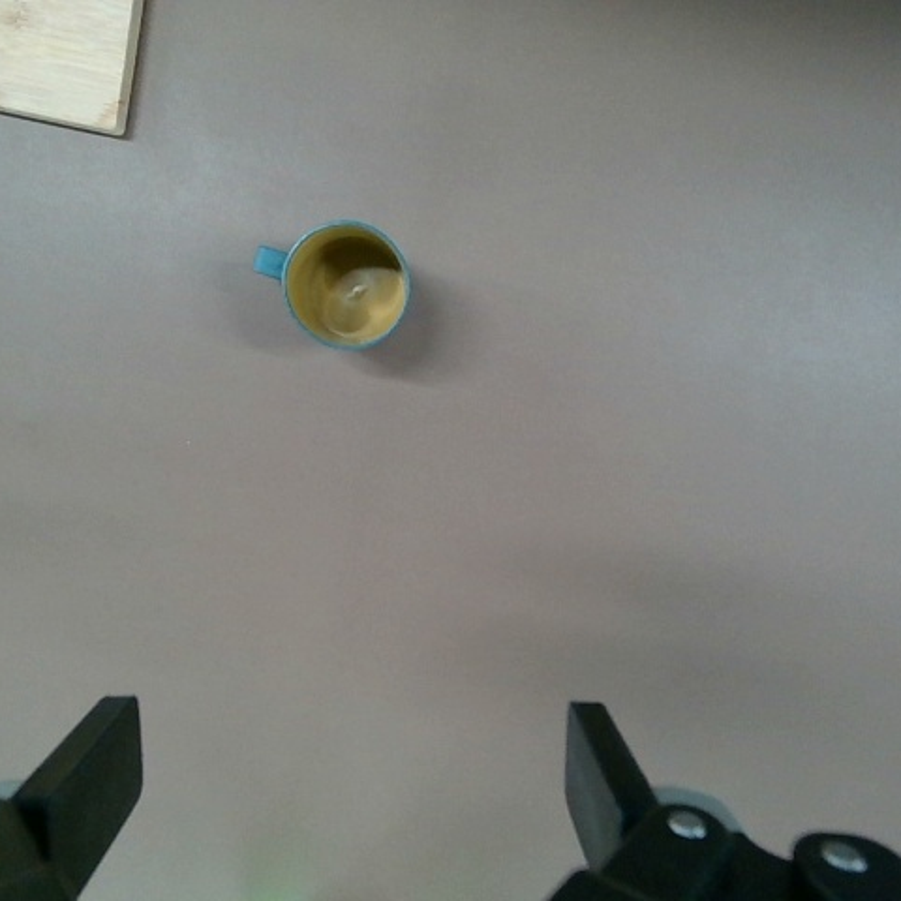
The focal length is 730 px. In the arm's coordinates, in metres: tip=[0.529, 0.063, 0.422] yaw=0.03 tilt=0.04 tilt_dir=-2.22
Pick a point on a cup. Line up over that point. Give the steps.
Cup: at (348, 280)
Going straight down, the gripper lands at: (401, 452)
Error right in the picture ≈ -0.038 m
Error up in the picture ≈ 0.134 m
Picture right, in the arm's axes = (cos(yaw), sin(yaw)) = (cos(0.03), sin(0.03)) = (1.000, 0.030)
Picture up, in the arm's axes = (-sin(yaw), cos(yaw)) = (-0.030, 1.000)
Move = error right × picture right + error up × picture up = -0.038 × (1.000, 0.030) + 0.134 × (-0.030, 1.000) = (-0.042, 0.133) m
Goal = tip + move = (0.529, 0.063) + (-0.042, 0.133) = (0.487, 0.196) m
Length of the move = √((-0.042)² + 0.133²) = 0.139 m
Lined up before moving (within 0.02 m)? 0.139 ≥ 0.02, so no
